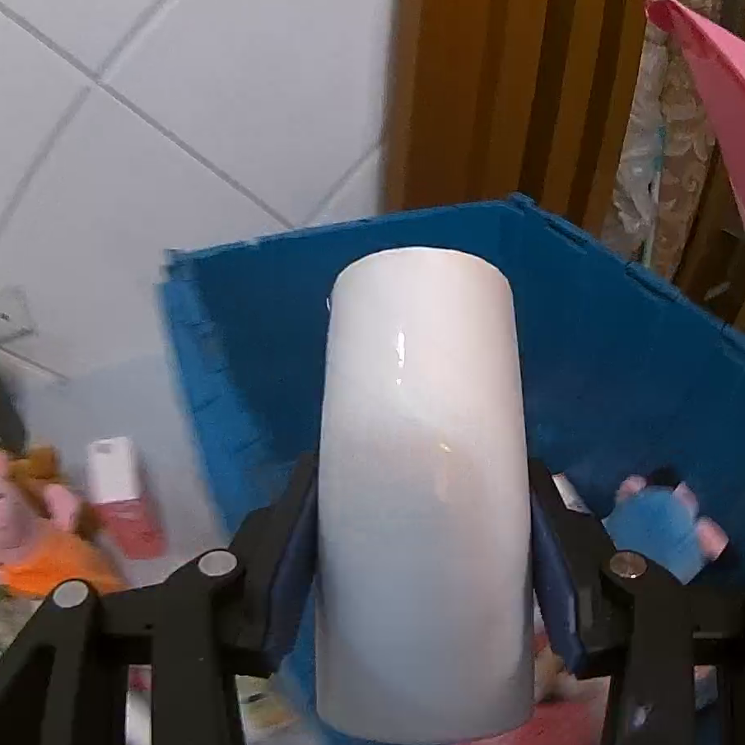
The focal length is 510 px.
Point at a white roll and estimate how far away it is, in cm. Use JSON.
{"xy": [426, 641], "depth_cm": 7.7}
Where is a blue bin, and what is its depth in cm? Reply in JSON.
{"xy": [635, 381], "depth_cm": 47.8}
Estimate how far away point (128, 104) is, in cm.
55.0
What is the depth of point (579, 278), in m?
0.519
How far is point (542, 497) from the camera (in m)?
0.098
